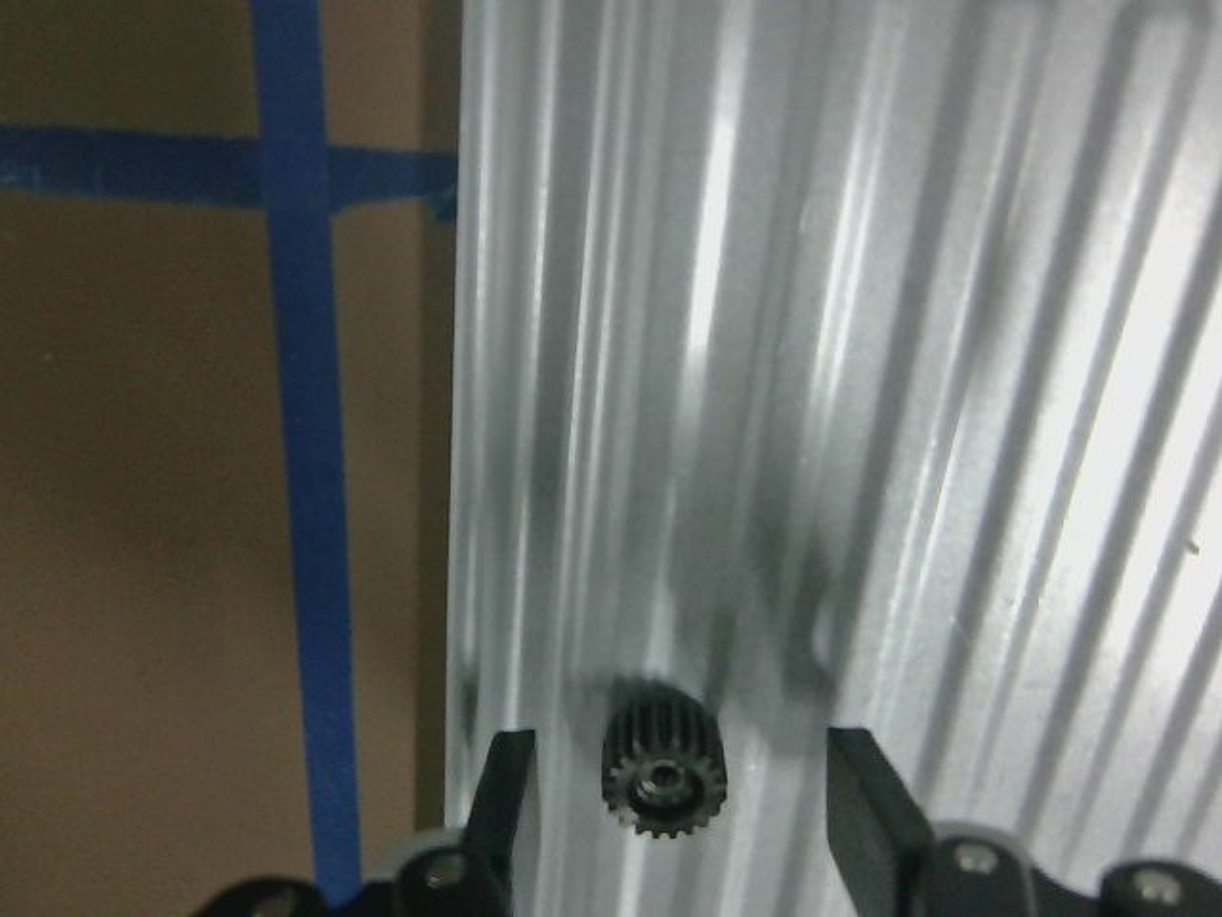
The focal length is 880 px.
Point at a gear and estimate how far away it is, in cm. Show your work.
Pixel: (663, 759)
Edges: (664, 686), (664, 833)
Size in pixels = 833 - 686 = 147 px
Physical size: about 2.4 cm
Depth = focal length * physical size / size in pixels = 880 * 2.4 / 147 = 14.4 cm
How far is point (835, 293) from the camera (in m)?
0.13
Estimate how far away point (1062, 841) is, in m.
0.16
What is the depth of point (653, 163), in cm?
12.6
